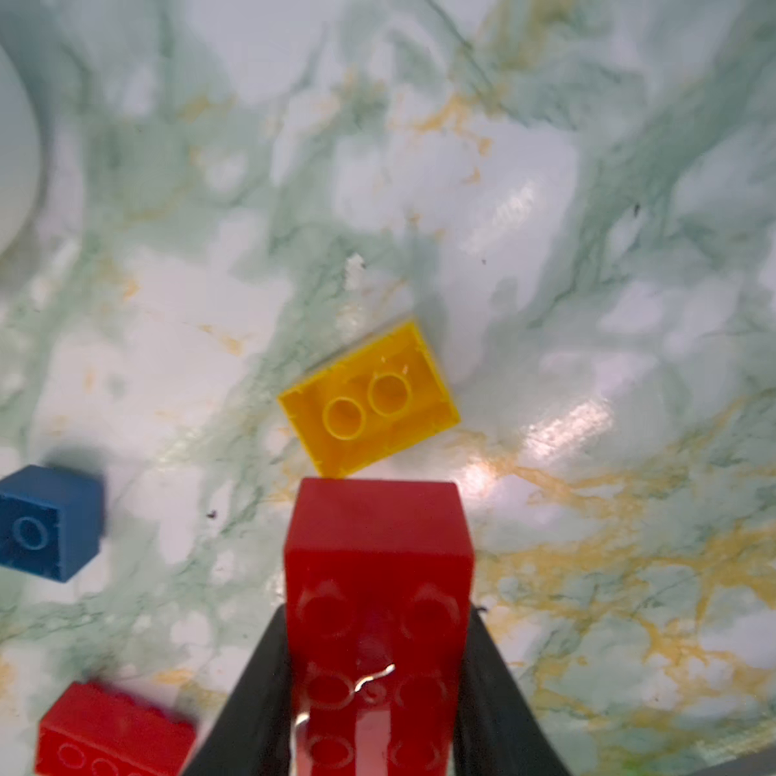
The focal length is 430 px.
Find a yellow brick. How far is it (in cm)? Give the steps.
Location: (367, 407)
Edges: (301, 441), (437, 370)
Size in the image = sqrt((437 - 301)**2 + (441 - 370)**2) = 153 px
Actual size ~ 4.7 cm
Distance from the camera = focal length * actual size / size in the image = 430 * 4.7 / 153 = 13.2 cm
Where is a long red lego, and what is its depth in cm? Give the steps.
Location: (380, 547)
Edges: (287, 628), (466, 628)
Size in the image = 466 - 287 = 179 px
Actual size ~ 3.0 cm
Distance from the camera = focal length * actual size / size in the image = 430 * 3.0 / 179 = 7.2 cm
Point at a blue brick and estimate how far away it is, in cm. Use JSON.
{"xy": [47, 504], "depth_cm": 15.6}
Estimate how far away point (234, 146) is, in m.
0.141
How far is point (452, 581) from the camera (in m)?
0.070
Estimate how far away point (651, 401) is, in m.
0.141
